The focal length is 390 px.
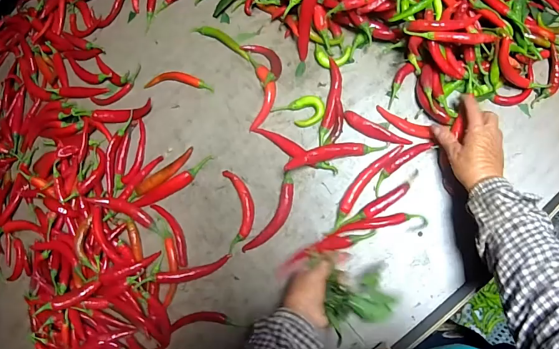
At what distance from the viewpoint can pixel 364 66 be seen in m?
0.576

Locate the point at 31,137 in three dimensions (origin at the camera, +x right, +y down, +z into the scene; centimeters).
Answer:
(-52.7, -8.9, 68.1)

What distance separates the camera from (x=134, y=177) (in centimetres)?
62.6

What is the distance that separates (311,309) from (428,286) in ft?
0.627

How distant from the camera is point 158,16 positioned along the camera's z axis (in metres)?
0.665

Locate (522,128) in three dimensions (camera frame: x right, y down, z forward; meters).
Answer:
(0.374, -0.082, 0.514)

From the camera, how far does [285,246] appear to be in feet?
1.875

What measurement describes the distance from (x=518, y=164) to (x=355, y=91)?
28.0cm

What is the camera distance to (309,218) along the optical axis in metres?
0.570

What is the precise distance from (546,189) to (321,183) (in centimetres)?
35.9

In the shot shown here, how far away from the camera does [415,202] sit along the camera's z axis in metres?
0.533

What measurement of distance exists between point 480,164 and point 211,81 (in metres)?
0.437

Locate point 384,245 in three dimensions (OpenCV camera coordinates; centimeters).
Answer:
(15.1, 10.2, 53.7)

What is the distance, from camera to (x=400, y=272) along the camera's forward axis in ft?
1.735

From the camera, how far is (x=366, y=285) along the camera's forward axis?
1.735 feet

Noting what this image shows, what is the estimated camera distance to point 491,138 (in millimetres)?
448
